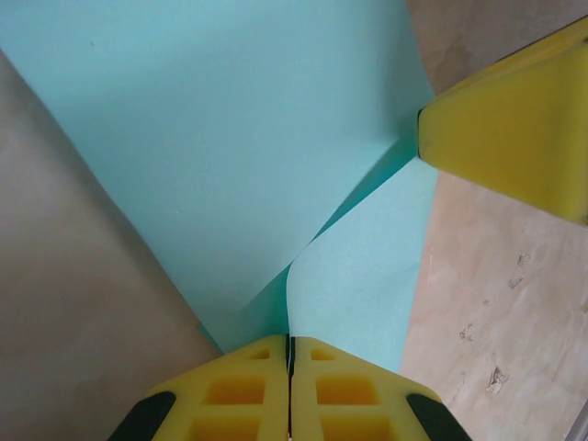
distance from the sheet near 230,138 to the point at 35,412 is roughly 6.6 centimeters
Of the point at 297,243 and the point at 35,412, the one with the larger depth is the point at 297,243.
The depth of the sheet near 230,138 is 8.0 centimeters.
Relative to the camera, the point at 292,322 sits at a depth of 9.5 centimeters.
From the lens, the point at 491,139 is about 8.1 centimeters away.
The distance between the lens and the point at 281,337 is 8.8 centimeters.
